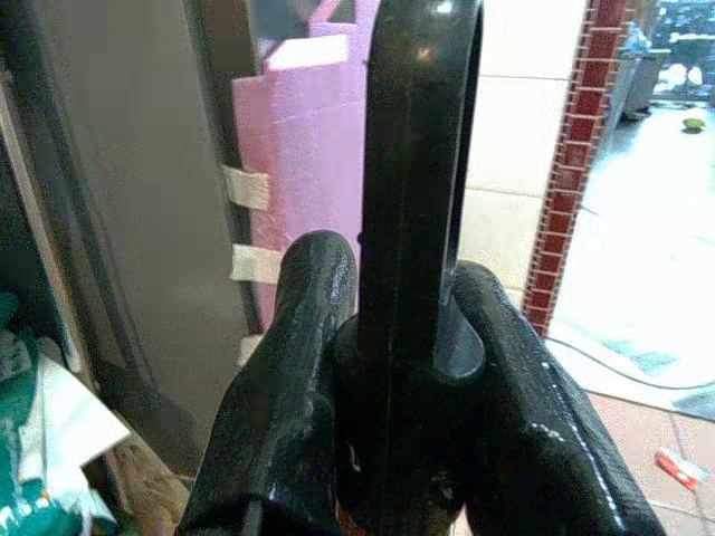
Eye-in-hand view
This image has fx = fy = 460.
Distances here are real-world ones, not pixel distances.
Q1. What's the as-the-crow-flies distance from the spot at <228, 39> to the spot at <305, 238>? Reply in plain English.
A1. approx 294 mm

Q2. How much further away from here is the spot at <228, 39> than the spot at <305, 238>? Reply in plain English.
A2. My estimate is 232 mm.

Q3. For this image, determine the depth of the spot at <74, 245>. Reply in plain English.
A3. About 543 mm.

Q4. How much distance separates the camera from the spot at <164, 45>? Reply in plain English.
A4. 349 mm from the camera.

Q5. camera to the spot at <255, 214> distance pls
Reply in plain English.
A5. About 400 mm from the camera.

Q6. How far does the spot at <246, 275> sit from the spot at <255, 214>? Reply in plain English.
A6. I get 65 mm.

Q7. The spot at <246, 275> — depth? Reply in plain English.
A7. About 433 mm from the camera.

